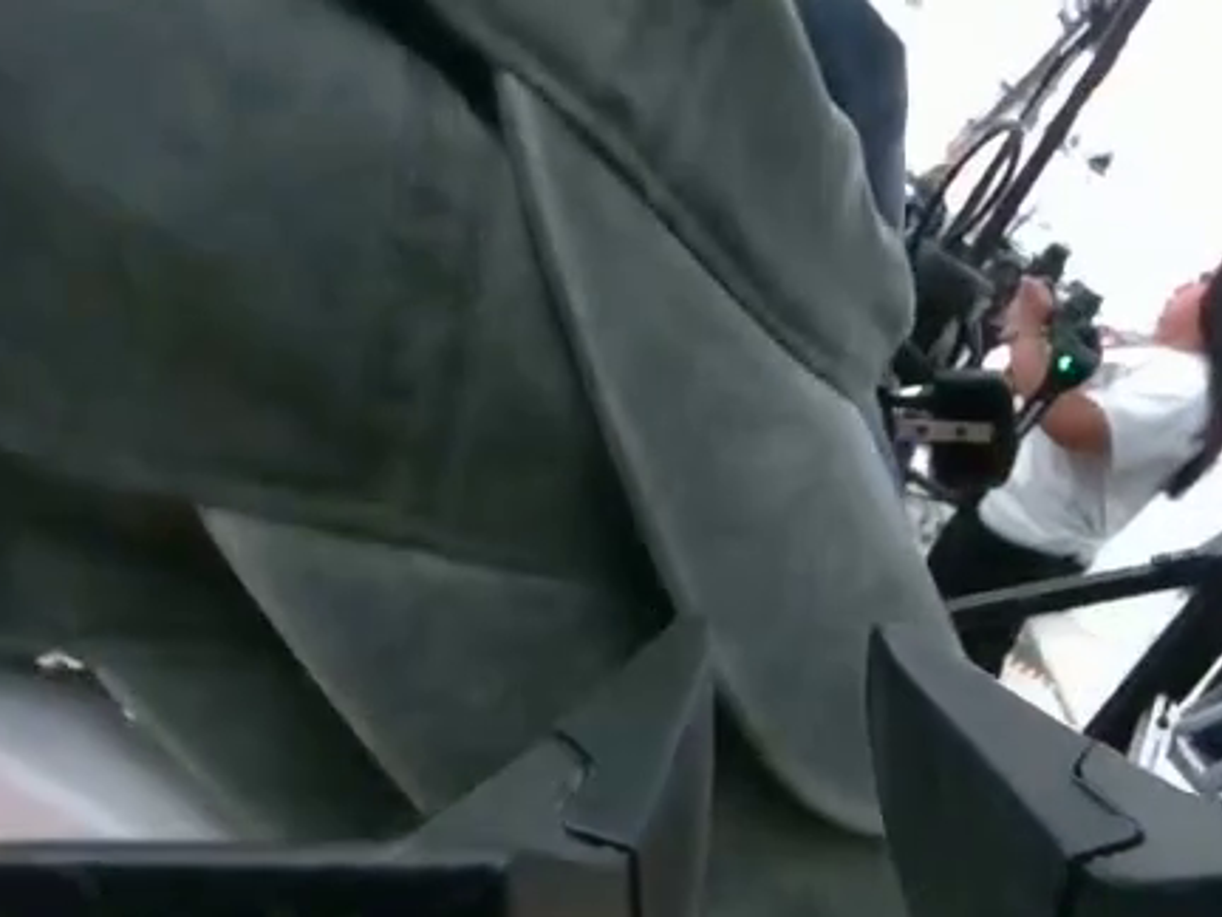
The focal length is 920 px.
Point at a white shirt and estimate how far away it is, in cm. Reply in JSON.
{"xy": [1070, 499], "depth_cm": 205.7}
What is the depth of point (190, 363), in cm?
9.7
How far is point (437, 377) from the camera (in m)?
0.11
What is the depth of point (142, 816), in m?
0.13
